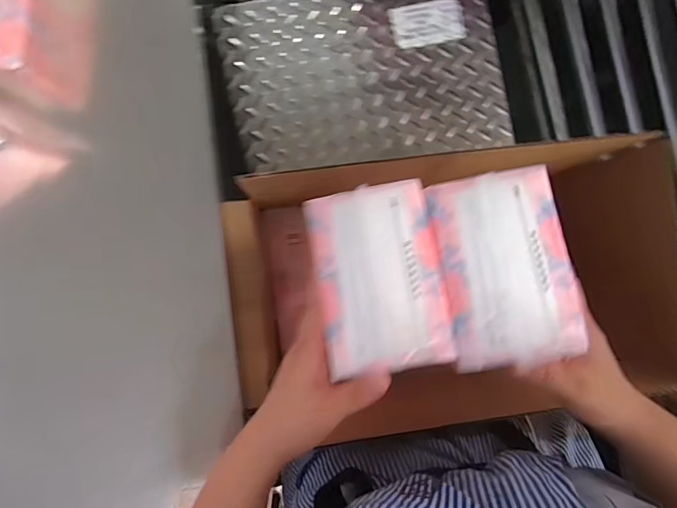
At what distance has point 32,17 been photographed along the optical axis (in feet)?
1.645

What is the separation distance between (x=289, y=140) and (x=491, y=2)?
19.09 inches

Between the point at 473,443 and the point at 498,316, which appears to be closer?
the point at 498,316

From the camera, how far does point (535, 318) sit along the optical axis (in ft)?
0.970

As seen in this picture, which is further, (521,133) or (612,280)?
(521,133)

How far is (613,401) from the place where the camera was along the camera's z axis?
0.331 metres

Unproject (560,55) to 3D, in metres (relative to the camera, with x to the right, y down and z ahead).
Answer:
(0.435, -0.388, 0.886)

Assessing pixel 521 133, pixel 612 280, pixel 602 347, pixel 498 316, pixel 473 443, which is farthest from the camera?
pixel 521 133

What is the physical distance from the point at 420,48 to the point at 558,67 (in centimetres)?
30.3

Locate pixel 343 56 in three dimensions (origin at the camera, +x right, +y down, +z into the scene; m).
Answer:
(0.009, -0.351, 0.812)

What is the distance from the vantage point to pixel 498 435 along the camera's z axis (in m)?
0.467

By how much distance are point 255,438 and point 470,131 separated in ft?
2.288

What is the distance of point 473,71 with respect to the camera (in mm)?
828

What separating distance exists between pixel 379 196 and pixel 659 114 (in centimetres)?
88.3

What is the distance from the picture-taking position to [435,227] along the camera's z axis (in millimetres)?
324

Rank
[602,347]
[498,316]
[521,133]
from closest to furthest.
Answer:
[498,316] → [602,347] → [521,133]

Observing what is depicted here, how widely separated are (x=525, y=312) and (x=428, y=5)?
27.64 inches

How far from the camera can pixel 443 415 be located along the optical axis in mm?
676

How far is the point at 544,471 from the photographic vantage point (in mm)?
322

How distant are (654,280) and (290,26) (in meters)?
0.685

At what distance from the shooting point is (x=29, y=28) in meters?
0.495

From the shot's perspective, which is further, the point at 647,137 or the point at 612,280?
the point at 612,280

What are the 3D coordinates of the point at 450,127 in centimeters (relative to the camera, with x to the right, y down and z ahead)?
(20.8, -23.3, 84.2)
